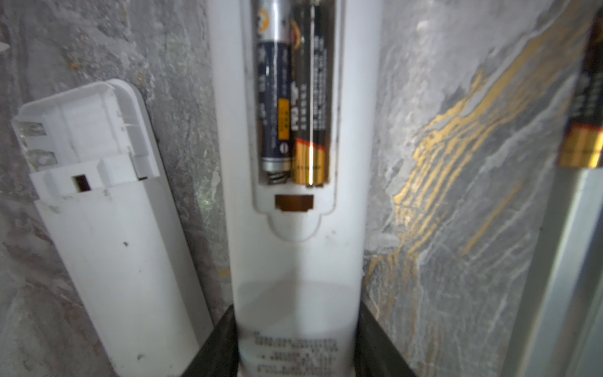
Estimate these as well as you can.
Q: How far away does the point at column 527, row 211 sit from the point where this was shot? Measure in centimeters.
A: roughly 7.6 centimetres
Q: Distance between the point at column 511, row 177 and the point at column 504, row 253 please
Measure in centimeters.
A: roughly 2.8 centimetres
Q: The point at column 194, row 229 is how far from the camera? Measure in centimeters.
A: roughly 9.7 centimetres
Q: So how far away from us is the point at column 504, row 253 in this picture? Measure in centimeters.
A: roughly 8.1 centimetres
Q: Find the distance between the point at column 540, row 177 and the camera. Measure in centimeters.
A: roughly 7.2 centimetres
Q: Depth to the point at column 187, row 23, please. Measure in centimeters.
A: roughly 7.6 centimetres
Q: How far away from the viewer does the point at column 477, row 80 sit? Measure in centimeters.
A: roughly 6.8 centimetres
Q: What's the straight distance from the point at column 527, row 211 over to the point at column 187, row 23? Measure in centimeters.
A: roughly 13.8 centimetres
